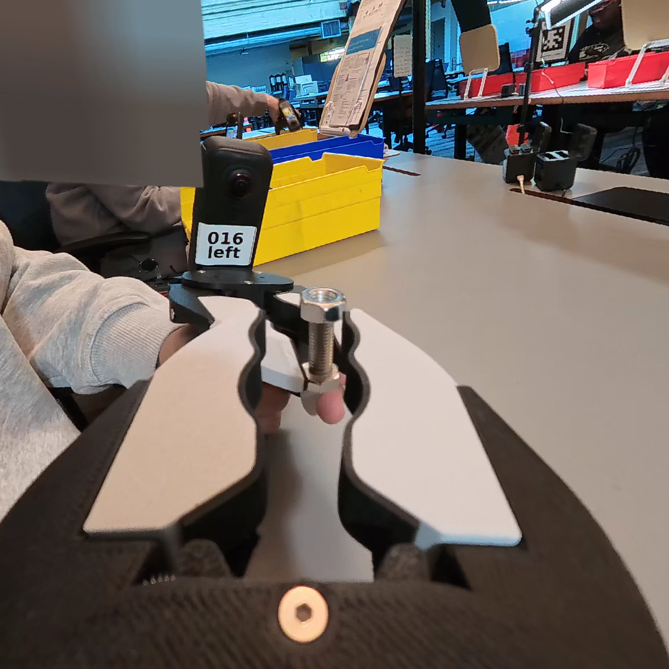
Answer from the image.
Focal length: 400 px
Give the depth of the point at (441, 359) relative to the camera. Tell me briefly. I'd say 35 centimetres.
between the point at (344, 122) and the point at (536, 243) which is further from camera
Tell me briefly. The point at (344, 122) lies farther out.
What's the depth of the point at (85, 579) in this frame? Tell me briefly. Around 5 centimetres.
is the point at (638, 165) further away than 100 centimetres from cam Yes.
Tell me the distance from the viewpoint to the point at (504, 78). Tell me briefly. Close to 277 centimetres.
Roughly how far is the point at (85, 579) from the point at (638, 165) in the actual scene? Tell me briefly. Just about 272 centimetres.
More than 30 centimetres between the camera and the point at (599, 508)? No.
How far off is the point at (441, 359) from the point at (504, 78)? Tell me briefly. 314 centimetres or so.
